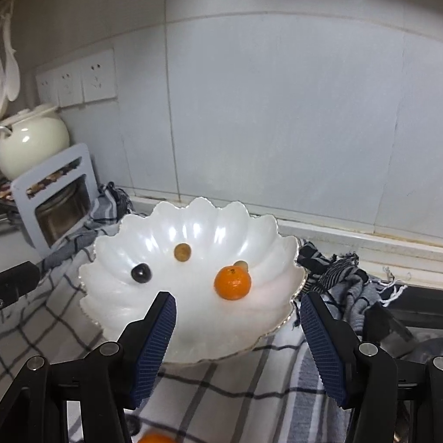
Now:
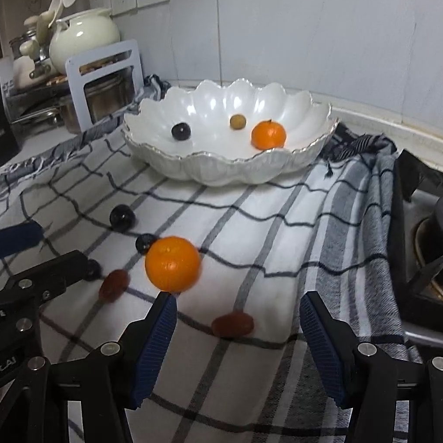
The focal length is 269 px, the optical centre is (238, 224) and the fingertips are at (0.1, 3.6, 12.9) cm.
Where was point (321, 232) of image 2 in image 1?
[288, 412]
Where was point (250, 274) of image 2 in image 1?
out of view
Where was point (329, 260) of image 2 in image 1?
[296, 439]
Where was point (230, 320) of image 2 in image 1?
out of view
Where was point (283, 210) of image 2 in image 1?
[252, 385]
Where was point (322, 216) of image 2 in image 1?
[290, 392]
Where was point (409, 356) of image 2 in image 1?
out of view
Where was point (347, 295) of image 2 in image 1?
out of view
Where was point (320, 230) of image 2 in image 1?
[288, 409]
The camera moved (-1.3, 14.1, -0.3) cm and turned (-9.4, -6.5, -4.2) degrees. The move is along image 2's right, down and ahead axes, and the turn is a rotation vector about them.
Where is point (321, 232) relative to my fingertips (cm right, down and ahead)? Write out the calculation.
In image 1: (288, 412)
Lens distortion: too large to triangulate
Estimated depth ≈ 23.0 cm
Right of the camera ≈ 7.4 cm
Down from the camera ≈ 0.8 cm
Offset = (right, down, depth) − fingertips = (7.4, 0.8, 23.0) − (0.1, 3.6, 12.9) = (7.3, -2.8, 10.1) cm
Between the fingers? no
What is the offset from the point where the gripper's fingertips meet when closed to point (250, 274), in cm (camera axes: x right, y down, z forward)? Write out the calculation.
In image 1: out of view, so can't triangulate
Estimated depth ≈ 21.1 cm
Right of the camera = (x − centre x) × depth / focal length = (250 − 238) × 21.1 / 269 = 0.9 cm
Down from the camera = (y − centre y) × depth / focal length = (274 − 224) × 21.1 / 269 = 3.9 cm
Offset = (right, down, depth) − fingertips = (0.9, 3.9, 21.1) − (0.1, 3.6, 12.9) = (0.8, 0.3, 8.2) cm
Between the fingers? no
